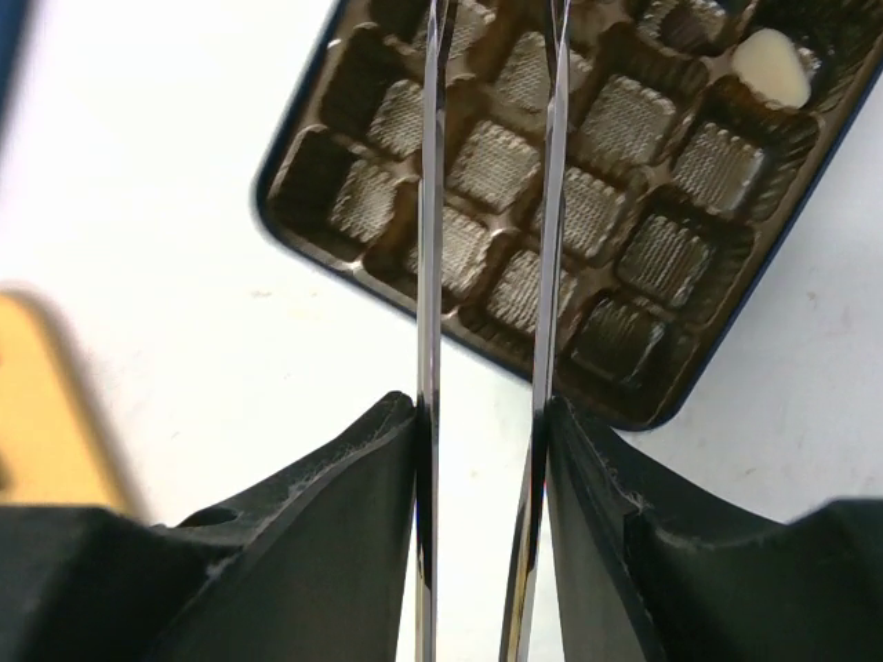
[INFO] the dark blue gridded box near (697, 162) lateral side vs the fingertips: right
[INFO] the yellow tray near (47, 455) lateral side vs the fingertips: left
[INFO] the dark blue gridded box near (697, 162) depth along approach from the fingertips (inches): 5.4
